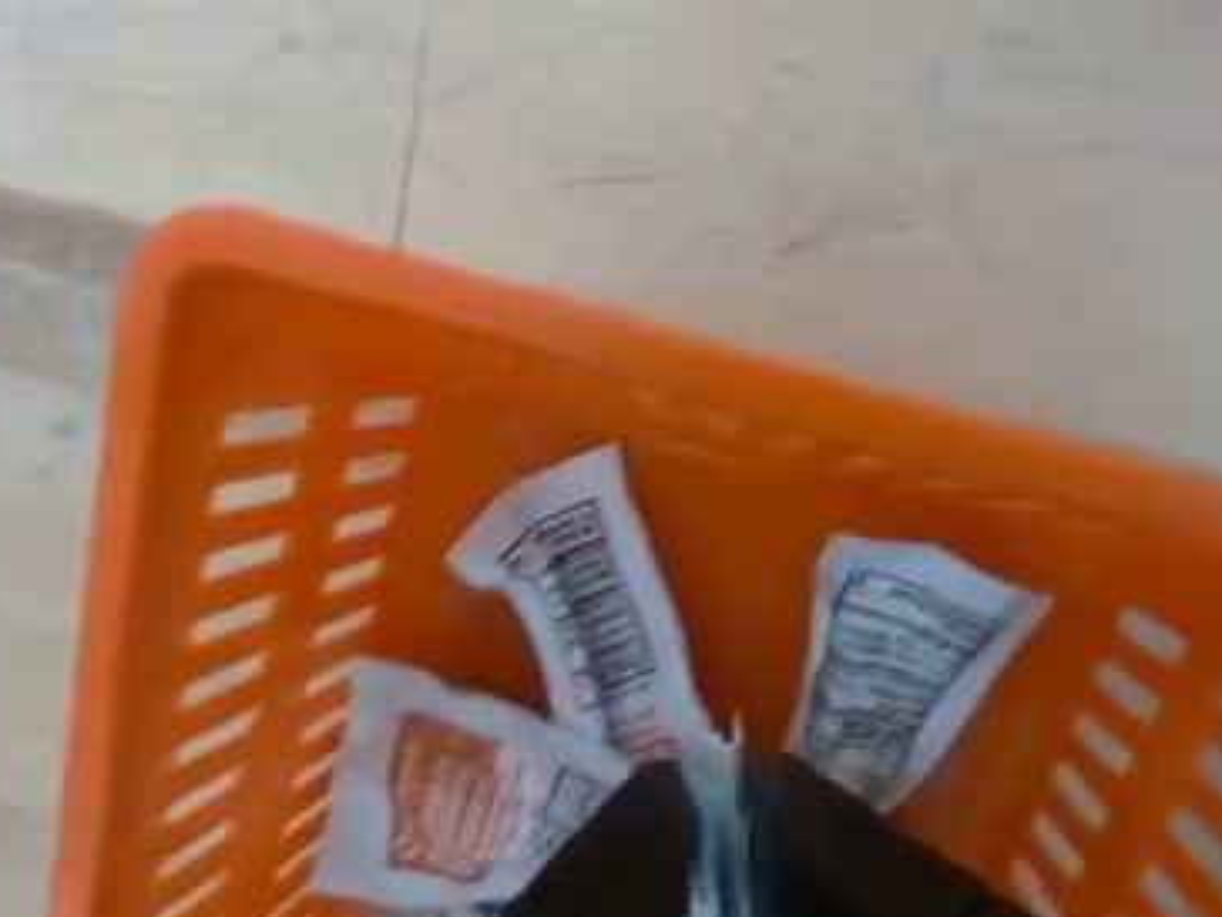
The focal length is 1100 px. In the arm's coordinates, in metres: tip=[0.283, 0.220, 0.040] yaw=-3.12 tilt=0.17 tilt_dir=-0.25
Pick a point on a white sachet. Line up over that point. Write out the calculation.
White sachet: pixel (918, 623)
Where the gripper would land: (733, 655)
Gap right in the picture ≈ 0.023 m
Gap up in the picture ≈ 0.008 m
Picture right, in the arm's axes = (cos(yaw), sin(yaw)) = (cos(-3.12), sin(-3.12)) = (-1.000, -0.022)
Picture up, in the arm's axes = (-sin(yaw), cos(yaw)) = (0.022, -1.000)
Move = gap right * picture right + gap up * picture up = 0.023 * (-1.000, -0.022) + 0.008 * (0.022, -1.000) = (-0.023, -0.009) m
Target = tip + move = (0.283, 0.220) + (-0.023, -0.009) = (0.260, 0.211) m
Distance to move = sqrt((-0.023)^2 + (-0.009)^2) = 0.025 m
Lined up before the move (within 0.02 m)? 0.025 >= 0.02, so no
